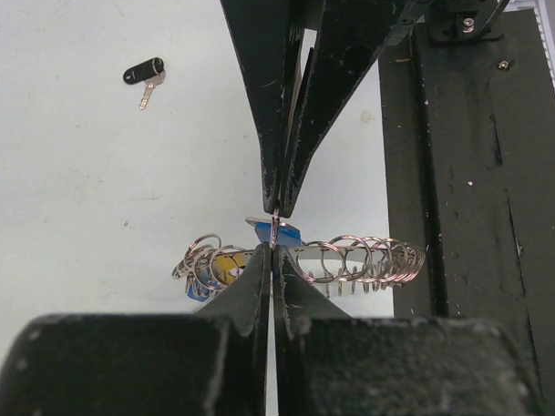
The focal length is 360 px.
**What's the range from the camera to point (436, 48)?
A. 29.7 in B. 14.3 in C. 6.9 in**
B

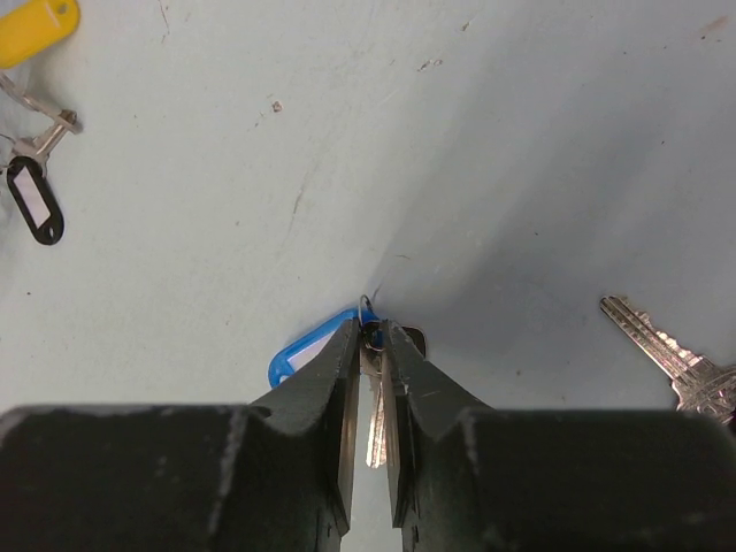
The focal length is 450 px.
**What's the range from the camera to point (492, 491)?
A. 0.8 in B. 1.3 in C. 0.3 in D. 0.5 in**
B

